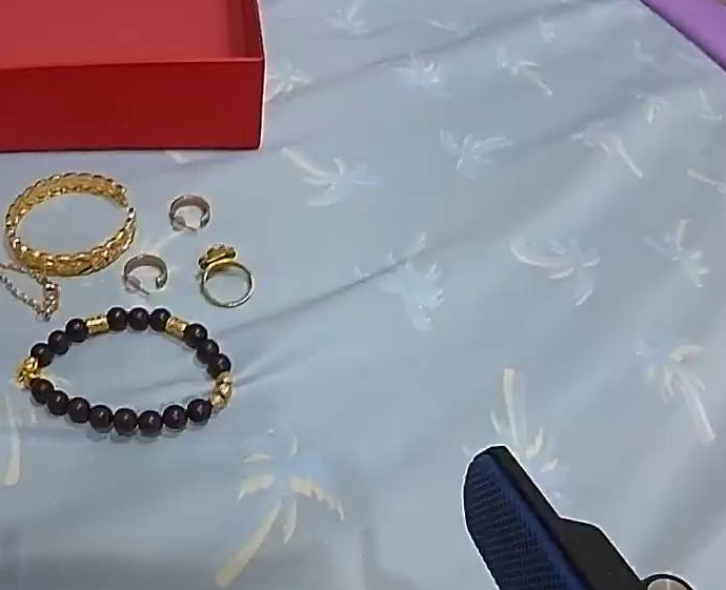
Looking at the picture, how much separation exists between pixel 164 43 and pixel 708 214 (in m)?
0.349

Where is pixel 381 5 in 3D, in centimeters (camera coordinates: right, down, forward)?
(2.2, -21.4, 45.7)

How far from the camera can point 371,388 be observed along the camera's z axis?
0.746 feet

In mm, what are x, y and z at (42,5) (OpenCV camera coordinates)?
(-225, -215, 401)

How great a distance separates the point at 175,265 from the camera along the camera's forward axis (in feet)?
0.826

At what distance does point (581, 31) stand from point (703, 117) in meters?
0.126

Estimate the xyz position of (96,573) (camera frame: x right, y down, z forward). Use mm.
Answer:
(-73, 82, 164)

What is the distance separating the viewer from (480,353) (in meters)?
0.247

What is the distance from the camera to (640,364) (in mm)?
259

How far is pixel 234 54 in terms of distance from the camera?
37.5cm

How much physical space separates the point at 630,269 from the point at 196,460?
0.717ft

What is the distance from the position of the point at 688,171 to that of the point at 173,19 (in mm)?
354

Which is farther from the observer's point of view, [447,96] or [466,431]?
[447,96]

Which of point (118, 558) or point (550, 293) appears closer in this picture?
point (118, 558)

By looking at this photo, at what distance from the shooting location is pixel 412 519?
0.646 ft

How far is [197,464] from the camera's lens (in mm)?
196

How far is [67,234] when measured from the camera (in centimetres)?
25.4

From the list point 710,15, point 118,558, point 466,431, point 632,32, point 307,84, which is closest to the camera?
point 118,558

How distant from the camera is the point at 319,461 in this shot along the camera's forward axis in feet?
0.672

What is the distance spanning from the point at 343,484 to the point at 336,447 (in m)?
0.014

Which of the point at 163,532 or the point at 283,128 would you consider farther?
the point at 283,128

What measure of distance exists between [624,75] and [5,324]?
1.492 feet

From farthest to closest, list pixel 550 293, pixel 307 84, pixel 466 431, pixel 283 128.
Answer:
pixel 307 84
pixel 283 128
pixel 550 293
pixel 466 431
